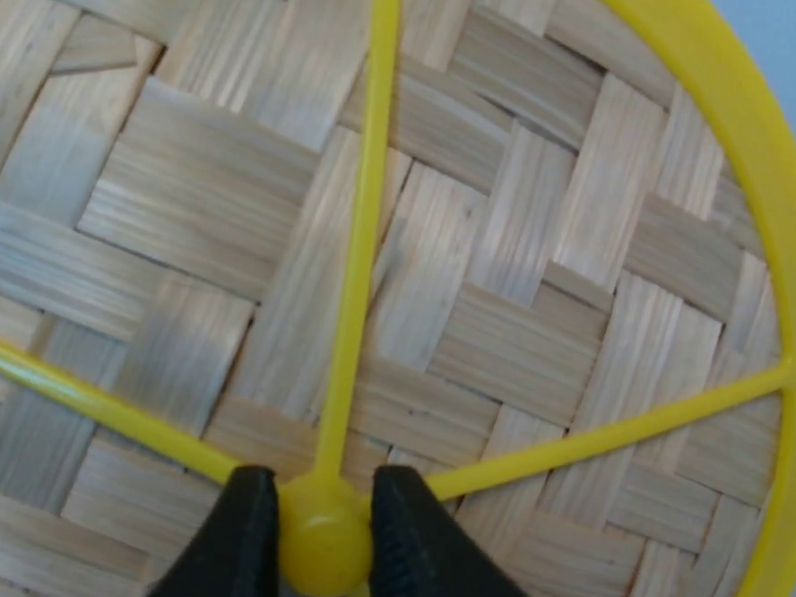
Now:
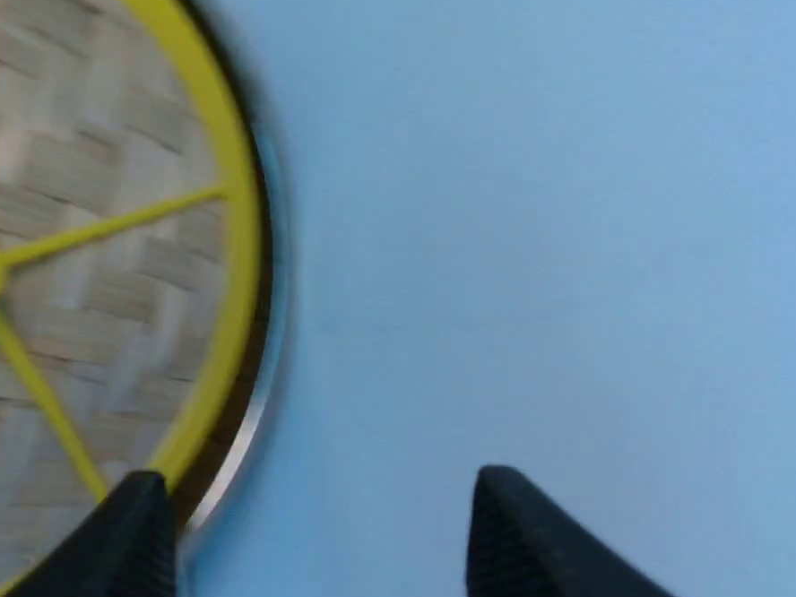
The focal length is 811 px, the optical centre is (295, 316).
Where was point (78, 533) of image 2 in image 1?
on the gripper
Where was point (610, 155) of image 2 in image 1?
out of view
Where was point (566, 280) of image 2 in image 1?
out of view
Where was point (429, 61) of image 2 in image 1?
hidden
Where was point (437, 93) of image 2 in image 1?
hidden
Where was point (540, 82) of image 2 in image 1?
out of view
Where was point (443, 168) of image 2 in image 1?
hidden
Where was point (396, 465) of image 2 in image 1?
out of view
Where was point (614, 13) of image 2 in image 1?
out of view
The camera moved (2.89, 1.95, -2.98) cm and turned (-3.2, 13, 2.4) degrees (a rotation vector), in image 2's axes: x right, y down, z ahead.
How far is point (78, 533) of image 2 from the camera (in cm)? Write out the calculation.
Match in image 1: it moves with the camera, so can't triangulate
Estimated depth ≈ 9.9 cm
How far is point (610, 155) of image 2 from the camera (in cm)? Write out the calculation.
Match in image 1: out of view, so can't triangulate
Estimated depth ≈ 22.6 cm
